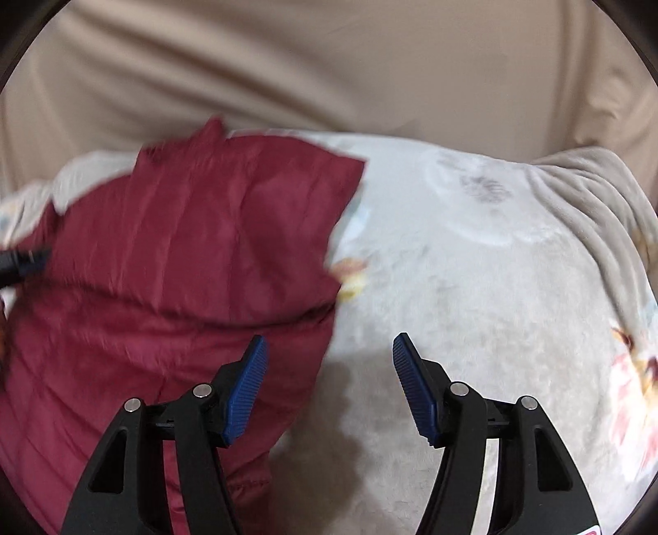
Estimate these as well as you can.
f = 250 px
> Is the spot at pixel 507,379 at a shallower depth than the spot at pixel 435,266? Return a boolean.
true
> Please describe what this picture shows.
A dark red quilted garment lies partly folded on a pale floral fabric surface, with black gripper fingers bearing blue pads in the foreground and a beige covering behind.
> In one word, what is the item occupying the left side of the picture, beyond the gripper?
Jacket
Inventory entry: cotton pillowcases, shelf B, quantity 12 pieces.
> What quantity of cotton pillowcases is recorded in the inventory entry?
12 pieces
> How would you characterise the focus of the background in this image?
Soft and slightly blurred
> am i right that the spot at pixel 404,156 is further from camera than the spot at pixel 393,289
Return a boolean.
true
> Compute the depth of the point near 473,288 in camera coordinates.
roughly 13.6 centimetres
